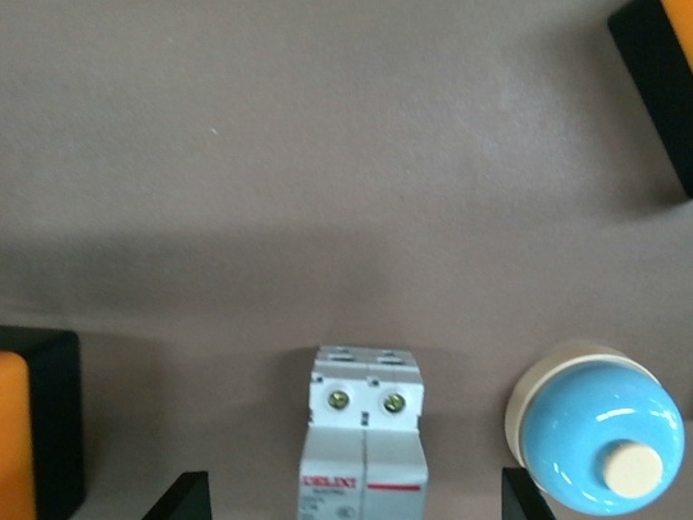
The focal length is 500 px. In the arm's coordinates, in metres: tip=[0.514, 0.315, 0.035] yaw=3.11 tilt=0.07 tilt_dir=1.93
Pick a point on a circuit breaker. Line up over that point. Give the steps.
Circuit breaker: at (364, 464)
Spot straight below the gripper: (356, 478)
Gap right in the picture ≈ 0.004 m
Gap up in the picture ≈ 0.015 m
Picture right, in the arm's axes = (cos(yaw), sin(yaw)) = (cos(3.11), sin(3.11)) = (-1.000, 0.032)
Picture up, in the arm's axes = (-sin(yaw), cos(yaw)) = (-0.032, -1.000)
Move = gap right × picture right + gap up × picture up = 0.004 × (-1.000, 0.032) + 0.015 × (-0.032, -1.000) = (-0.004, -0.015) m
Target = tip + move = (0.514, 0.315) + (-0.004, -0.015) = (0.510, 0.300) m
Length of the move = √((-0.004)² + (-0.015)²) = 0.016 m
Lined up to begin with (within 0.02 m)? 0.016 < 0.02, so yes
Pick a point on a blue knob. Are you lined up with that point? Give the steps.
Blue knob: at (600, 430)
Spot straight below the gripper: (356, 478)
Gap right in the picture ≈ 0.084 m
Gap up in the picture ≈ 0.012 m
Picture right, in the arm's axes = (cos(yaw), sin(yaw)) = (cos(3.11), sin(3.11)) = (-1.000, 0.032)
Picture up, in the arm's axes = (-sin(yaw), cos(yaw)) = (-0.032, -1.000)
Move = gap right × picture right + gap up × picture up = 0.084 × (-1.000, 0.032) + 0.012 × (-0.032, -1.000) = (-0.084, -0.009) m
Target = tip + move = (0.514, 0.315) + (-0.084, -0.009) = (0.430, 0.306) m
Length of the move = √((-0.084)² + (-0.009)²) = 0.084 m
Lined up (within 0.02 m)? 0.084 ≥ 0.02, so no
